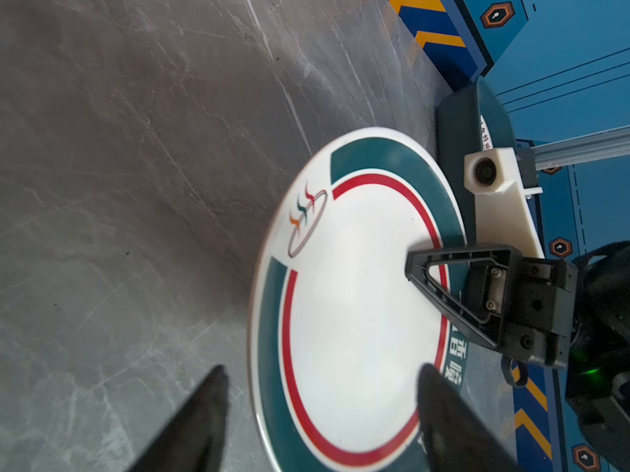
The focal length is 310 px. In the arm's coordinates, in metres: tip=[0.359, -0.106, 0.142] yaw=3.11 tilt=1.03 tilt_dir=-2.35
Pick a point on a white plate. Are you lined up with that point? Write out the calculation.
White plate: at (346, 331)
Going straight down, the gripper lands at: (267, 365)
Offset right in the picture ≈ 0.059 m
Offset up in the picture ≈ 0.004 m
Picture right, in the arm's axes = (cos(yaw), sin(yaw)) = (cos(3.11), sin(3.11)) = (-1.000, 0.032)
Picture up, in the arm's axes = (-sin(yaw), cos(yaw)) = (-0.032, -1.000)
Move = offset right · picture right + offset up · picture up = 0.059 · (-1.000, 0.032) + 0.004 · (-0.032, -1.000) = (-0.059, -0.002) m
New position = tip + move = (0.359, -0.106) + (-0.059, -0.002) = (0.300, -0.108) m
Distance to move = √((-0.059)² + (-0.002)²) = 0.059 m
Lined up (within 0.02 m)? 0.059 ≥ 0.02, so no
